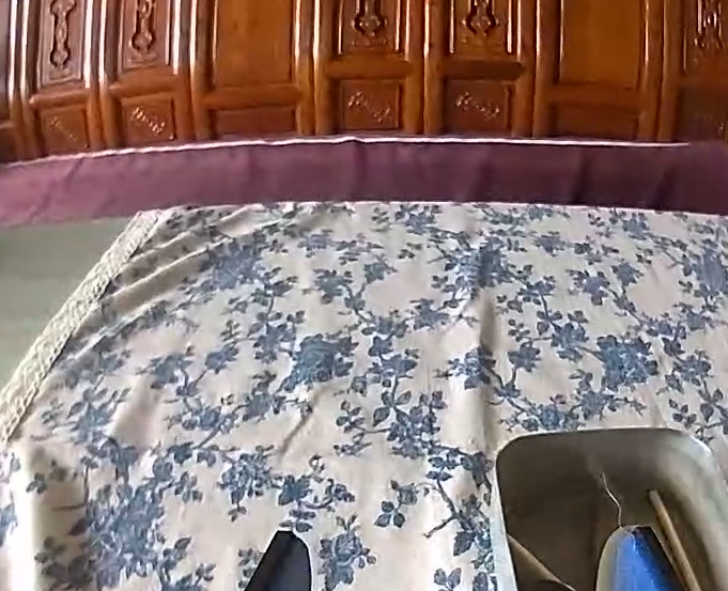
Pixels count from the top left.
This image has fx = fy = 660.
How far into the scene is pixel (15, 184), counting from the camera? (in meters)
Roughly 1.258 meters from the viewpoint.

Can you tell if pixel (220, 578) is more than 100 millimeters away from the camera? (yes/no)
yes

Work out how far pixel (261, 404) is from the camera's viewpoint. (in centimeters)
It's 45.2 centimeters away.

